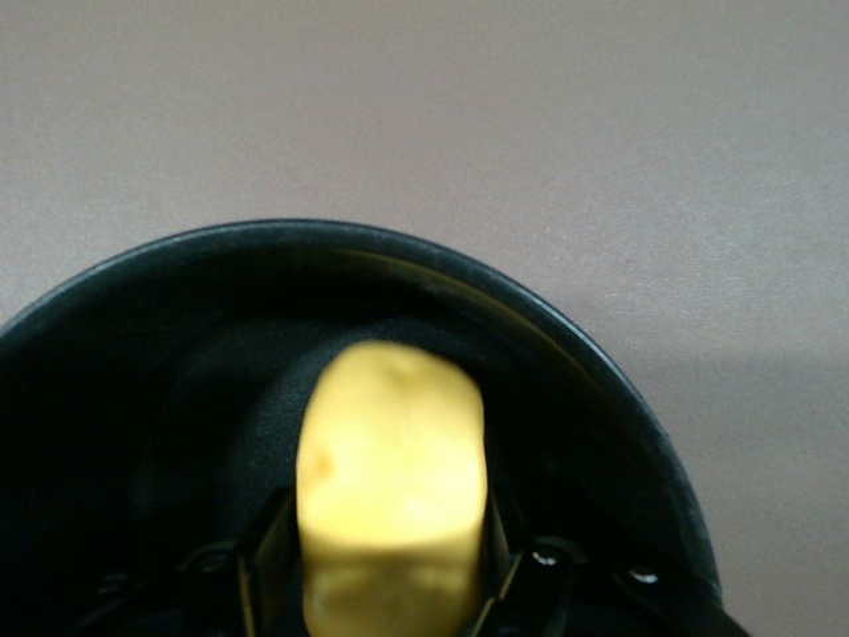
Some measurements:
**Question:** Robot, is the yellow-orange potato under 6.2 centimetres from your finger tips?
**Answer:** Yes.

